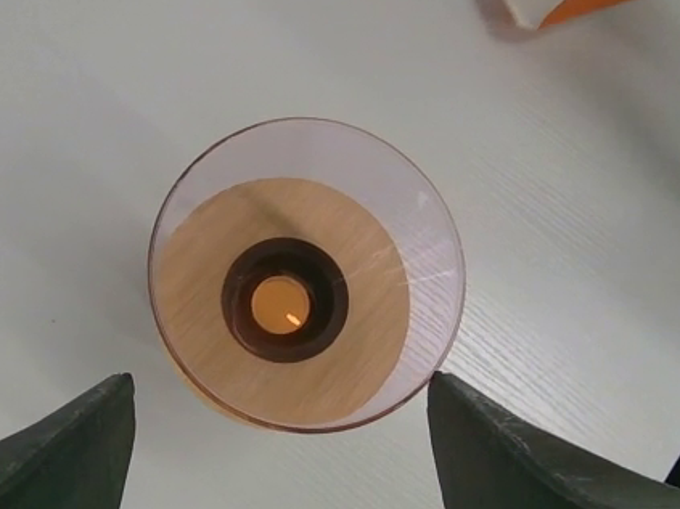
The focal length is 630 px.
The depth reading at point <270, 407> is twenty-eight centimetres.
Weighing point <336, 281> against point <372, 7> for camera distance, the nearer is point <336, 281>.
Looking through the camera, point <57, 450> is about nine centimetres away.
